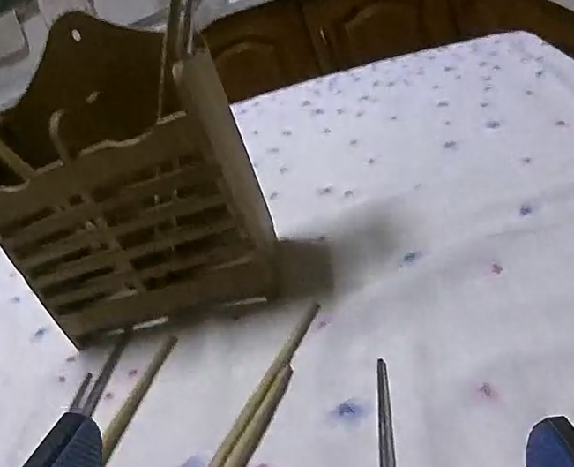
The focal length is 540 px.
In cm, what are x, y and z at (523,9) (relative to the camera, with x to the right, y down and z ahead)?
(33.7, -33.0, 68.9)

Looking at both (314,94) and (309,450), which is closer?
(309,450)

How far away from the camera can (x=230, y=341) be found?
0.283 meters

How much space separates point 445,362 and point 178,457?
0.414ft

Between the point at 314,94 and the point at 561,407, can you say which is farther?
the point at 314,94

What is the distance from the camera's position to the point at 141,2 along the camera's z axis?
172.8 centimetres

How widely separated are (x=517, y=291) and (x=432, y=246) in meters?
0.062

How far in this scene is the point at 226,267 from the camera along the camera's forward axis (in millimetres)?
295

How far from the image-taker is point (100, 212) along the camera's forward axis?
0.275 m

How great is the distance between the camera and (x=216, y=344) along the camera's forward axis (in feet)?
0.936

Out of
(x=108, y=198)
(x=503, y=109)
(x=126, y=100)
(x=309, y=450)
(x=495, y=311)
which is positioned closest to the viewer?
(x=309, y=450)

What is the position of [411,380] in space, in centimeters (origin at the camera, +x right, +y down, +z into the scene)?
(5.3, 6.2, 22.1)

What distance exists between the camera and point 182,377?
27.3cm

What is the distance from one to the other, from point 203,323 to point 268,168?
7.24 inches

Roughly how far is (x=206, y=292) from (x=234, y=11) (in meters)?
1.097

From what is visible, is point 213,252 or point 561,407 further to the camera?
point 213,252

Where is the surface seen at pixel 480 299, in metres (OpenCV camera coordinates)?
(0.091, 0.031, 0.244)

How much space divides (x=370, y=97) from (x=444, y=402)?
36.9 centimetres

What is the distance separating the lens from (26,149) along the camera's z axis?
310 millimetres

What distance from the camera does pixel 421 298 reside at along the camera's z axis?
10.24 inches

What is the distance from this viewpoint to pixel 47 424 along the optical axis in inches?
10.74

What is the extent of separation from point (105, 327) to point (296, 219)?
14.3 centimetres

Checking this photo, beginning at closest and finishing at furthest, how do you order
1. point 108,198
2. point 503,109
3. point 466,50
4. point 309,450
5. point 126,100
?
point 309,450 < point 108,198 < point 126,100 < point 503,109 < point 466,50
